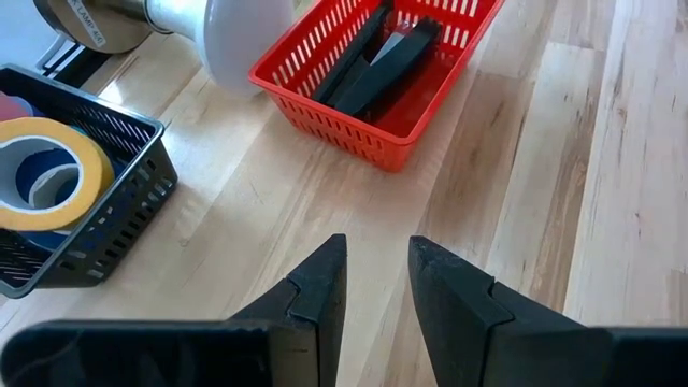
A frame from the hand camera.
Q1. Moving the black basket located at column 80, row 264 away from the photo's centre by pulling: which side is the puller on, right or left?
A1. Left.

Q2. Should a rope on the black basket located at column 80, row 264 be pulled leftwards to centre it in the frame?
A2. No.

